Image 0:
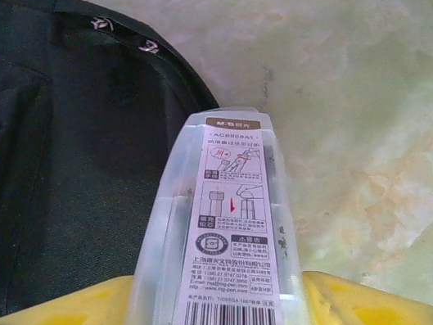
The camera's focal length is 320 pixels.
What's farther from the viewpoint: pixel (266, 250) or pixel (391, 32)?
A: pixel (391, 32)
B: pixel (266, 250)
A
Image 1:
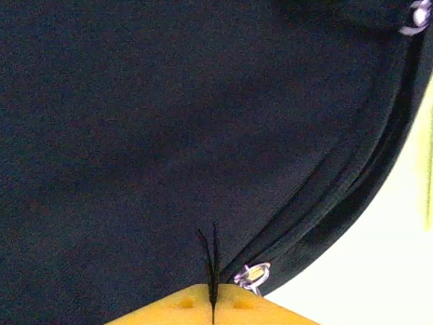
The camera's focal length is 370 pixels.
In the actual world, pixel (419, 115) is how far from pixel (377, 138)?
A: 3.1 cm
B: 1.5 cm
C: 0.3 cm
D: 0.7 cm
A
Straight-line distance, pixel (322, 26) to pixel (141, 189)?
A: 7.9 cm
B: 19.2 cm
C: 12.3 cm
C
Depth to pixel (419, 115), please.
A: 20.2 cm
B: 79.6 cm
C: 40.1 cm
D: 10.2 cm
A
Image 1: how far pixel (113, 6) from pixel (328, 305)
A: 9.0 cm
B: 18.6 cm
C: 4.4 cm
B
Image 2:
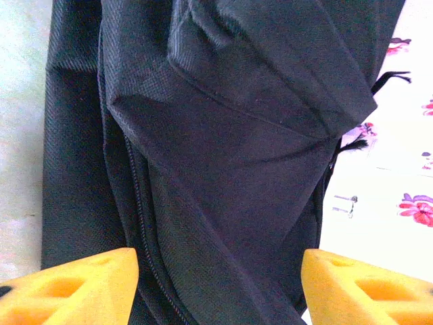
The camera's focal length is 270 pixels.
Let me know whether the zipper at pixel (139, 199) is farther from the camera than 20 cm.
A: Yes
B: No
B
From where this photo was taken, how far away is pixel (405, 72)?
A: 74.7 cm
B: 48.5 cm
B
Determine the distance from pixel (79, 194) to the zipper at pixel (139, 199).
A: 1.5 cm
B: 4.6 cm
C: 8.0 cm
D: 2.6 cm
D
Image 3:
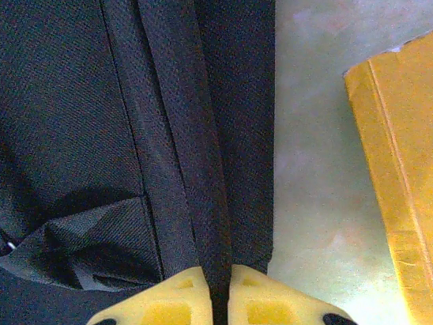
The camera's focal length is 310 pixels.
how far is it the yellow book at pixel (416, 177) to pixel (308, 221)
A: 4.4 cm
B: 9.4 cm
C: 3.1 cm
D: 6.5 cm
A
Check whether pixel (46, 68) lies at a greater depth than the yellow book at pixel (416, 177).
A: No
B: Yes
B
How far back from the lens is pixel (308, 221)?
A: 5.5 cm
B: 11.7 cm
B
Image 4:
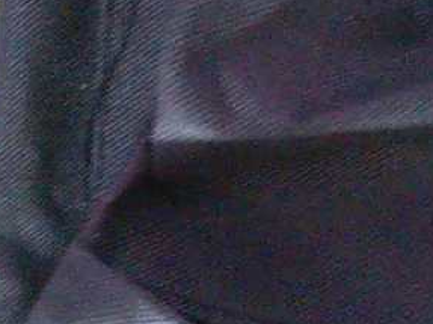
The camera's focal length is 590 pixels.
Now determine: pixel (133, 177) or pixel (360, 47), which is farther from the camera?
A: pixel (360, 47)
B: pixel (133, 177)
A
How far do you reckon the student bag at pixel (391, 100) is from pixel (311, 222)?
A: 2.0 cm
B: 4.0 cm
B
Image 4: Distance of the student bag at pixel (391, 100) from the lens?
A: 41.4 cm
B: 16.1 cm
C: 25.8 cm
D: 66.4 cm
B
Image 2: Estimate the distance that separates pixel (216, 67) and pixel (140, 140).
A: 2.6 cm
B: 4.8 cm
B
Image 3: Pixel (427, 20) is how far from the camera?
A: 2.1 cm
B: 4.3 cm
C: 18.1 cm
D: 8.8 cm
D
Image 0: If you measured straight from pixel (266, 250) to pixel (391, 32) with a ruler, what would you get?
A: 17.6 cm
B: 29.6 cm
A
